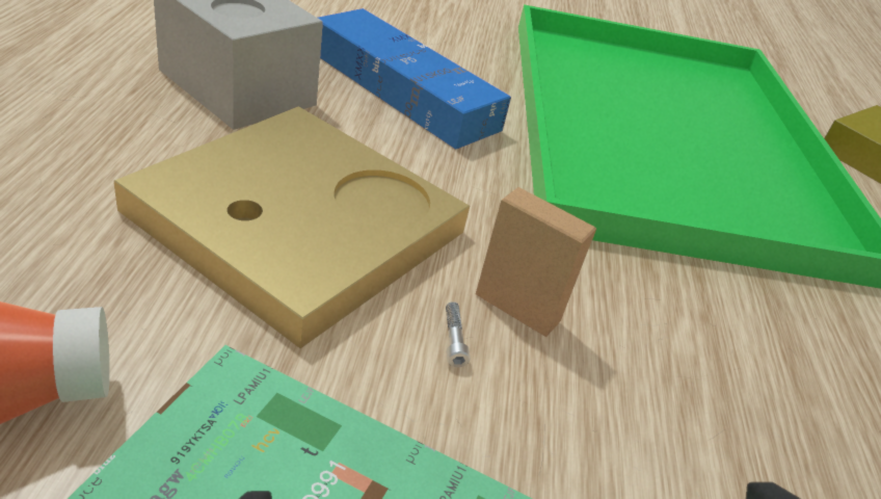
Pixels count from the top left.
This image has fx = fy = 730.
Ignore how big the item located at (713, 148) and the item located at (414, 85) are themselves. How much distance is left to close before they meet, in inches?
0.6 inches
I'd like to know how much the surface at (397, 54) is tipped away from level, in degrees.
0°
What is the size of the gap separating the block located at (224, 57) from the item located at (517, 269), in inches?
6.6 inches
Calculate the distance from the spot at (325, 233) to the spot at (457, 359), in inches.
3.2 inches
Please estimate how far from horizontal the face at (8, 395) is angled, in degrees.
80°
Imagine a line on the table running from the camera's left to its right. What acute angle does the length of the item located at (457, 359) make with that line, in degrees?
86°
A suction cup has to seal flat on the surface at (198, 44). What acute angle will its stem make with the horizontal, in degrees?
0°
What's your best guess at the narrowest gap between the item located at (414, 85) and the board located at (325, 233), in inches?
2.3 inches
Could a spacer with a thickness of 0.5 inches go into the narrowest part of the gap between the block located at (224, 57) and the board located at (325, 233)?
yep
